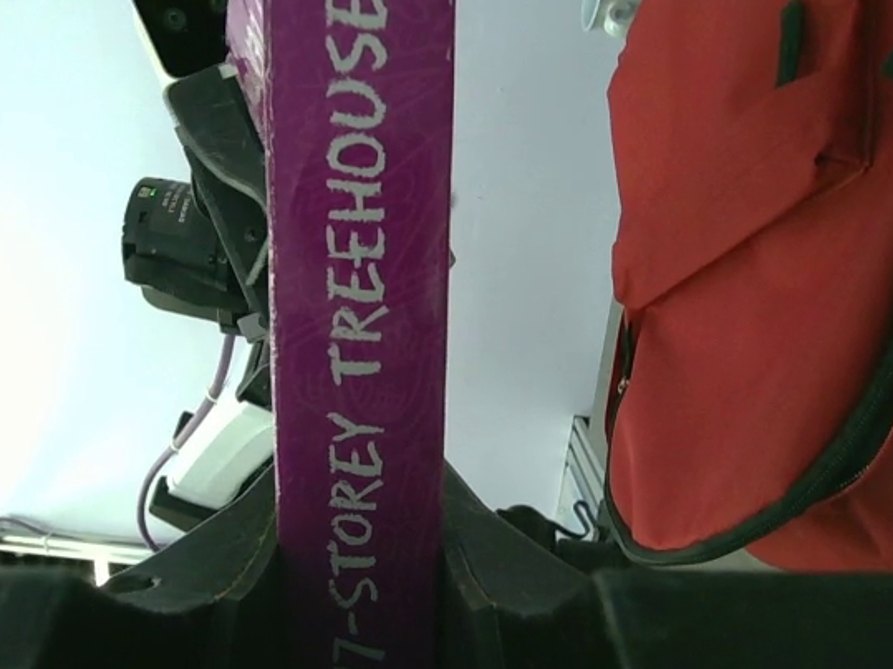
Is the backpack at (756, 428)'s pixel x-coordinate less than half the image width?
=> no
Suppose the backpack at (756, 428) gets bumped leftward in the photo. Does that move it toward the centre?
=> yes
